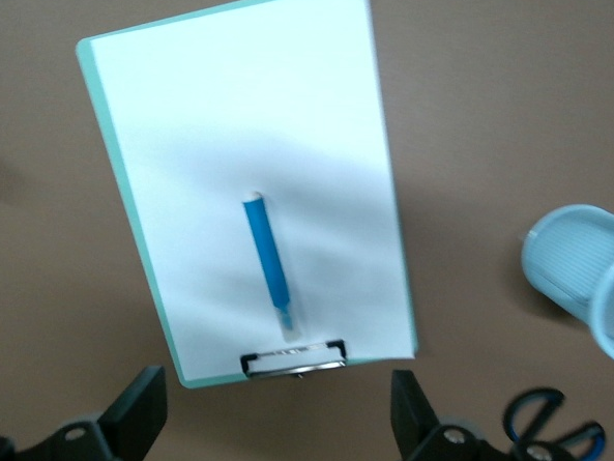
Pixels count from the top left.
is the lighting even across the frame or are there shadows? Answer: uneven, with soft shadows
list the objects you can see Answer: clipboard, paper, blue marker, light blue cup, scissors, gripper fingers
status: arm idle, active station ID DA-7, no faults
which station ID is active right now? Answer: The active station ID is DA-7.
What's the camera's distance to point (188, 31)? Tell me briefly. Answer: 30.2 cm from the camera.
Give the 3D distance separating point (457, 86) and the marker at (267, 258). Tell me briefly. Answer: That's roughly 19.8 cm.
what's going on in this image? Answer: A blue marker lies on a clipboard with white paper on a brown surface, with a light blue cup and scissors to the right and black gripper parts along the bottom edge.
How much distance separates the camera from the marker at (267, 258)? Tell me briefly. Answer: About 32.8 cm.
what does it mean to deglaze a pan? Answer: loosening browned bits with liquid
